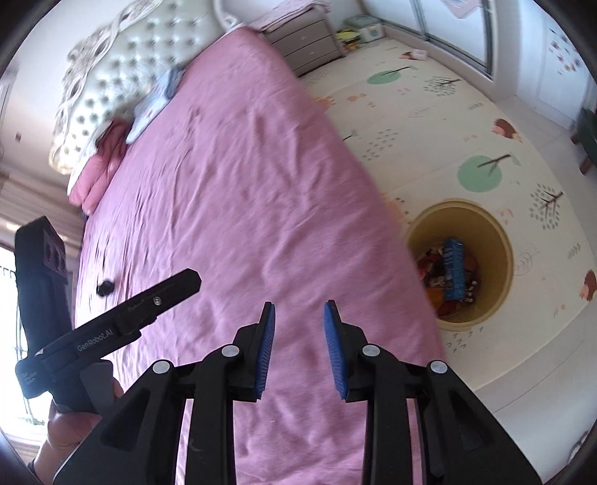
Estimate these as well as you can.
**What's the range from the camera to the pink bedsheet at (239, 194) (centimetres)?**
37.5

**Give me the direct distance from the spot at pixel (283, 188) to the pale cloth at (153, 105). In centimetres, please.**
131.5

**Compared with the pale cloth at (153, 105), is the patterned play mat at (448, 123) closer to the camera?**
yes

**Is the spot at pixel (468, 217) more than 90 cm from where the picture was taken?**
no

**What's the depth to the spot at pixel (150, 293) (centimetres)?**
11.8

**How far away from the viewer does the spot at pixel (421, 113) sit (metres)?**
0.790

